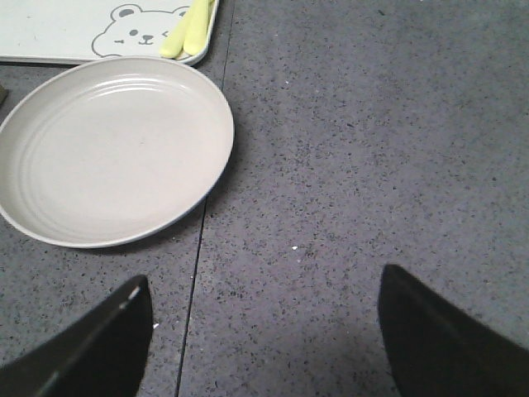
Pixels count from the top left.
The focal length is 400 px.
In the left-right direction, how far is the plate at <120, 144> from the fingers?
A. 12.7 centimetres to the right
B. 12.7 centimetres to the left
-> B.
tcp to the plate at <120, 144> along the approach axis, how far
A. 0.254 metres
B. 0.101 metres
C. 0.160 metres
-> A.
